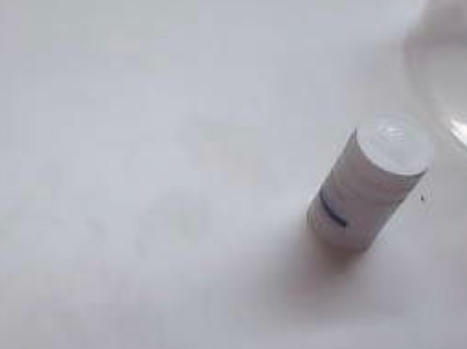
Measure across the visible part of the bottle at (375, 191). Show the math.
Actual size ≈ 3.2 cm
Edge pixels: (335, 161), (398, 209)
Size in the image = √((398 - 335)² + (209 - 161)²) = 79 px
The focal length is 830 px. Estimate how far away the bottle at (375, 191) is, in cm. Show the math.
Depth = focal length · actual size / size in the image = 830 · 3.2 / 79 = 33.6 cm
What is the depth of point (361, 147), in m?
0.333
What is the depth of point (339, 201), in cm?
35.6
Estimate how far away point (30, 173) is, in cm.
38.2
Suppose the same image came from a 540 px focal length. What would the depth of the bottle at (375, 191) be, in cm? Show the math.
Depth = focal length · actual size / size in the image = 540 · 3.2 / 79 = 21.9 cm
